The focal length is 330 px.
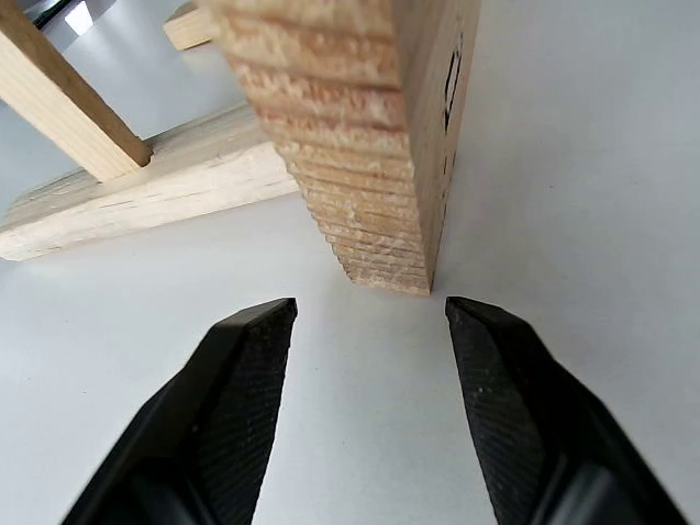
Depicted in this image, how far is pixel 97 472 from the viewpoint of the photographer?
0.178 feet

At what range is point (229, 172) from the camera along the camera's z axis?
0.492 feet

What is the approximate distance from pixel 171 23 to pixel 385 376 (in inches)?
13.39

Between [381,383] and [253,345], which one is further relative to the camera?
[381,383]

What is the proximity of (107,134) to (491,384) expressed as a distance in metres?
0.184

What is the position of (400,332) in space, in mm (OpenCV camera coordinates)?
(17, 23, 108)

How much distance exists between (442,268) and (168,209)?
0.443ft

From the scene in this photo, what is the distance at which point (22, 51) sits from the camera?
13.1cm

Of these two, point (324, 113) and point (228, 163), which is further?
point (228, 163)

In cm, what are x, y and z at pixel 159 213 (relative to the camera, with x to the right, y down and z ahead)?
(-9.4, -2.4, 17.2)

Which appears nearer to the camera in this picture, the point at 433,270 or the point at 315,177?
the point at 315,177

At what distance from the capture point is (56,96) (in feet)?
0.476

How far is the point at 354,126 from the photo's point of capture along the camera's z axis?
0.062 metres

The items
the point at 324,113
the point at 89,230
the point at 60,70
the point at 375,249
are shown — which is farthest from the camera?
the point at 89,230

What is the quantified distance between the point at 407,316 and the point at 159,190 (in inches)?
5.13

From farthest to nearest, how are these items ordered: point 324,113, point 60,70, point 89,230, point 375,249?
point 89,230 > point 60,70 > point 375,249 > point 324,113

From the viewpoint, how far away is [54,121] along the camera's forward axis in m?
0.153

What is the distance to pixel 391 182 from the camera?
7.1 centimetres

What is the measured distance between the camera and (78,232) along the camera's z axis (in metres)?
0.189

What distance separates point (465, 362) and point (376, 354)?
3.4cm

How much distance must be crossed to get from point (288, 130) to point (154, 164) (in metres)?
0.131

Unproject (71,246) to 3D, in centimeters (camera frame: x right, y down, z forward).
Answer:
(-16.5, -0.9, 20.6)

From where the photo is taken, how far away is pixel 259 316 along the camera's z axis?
0.076 m
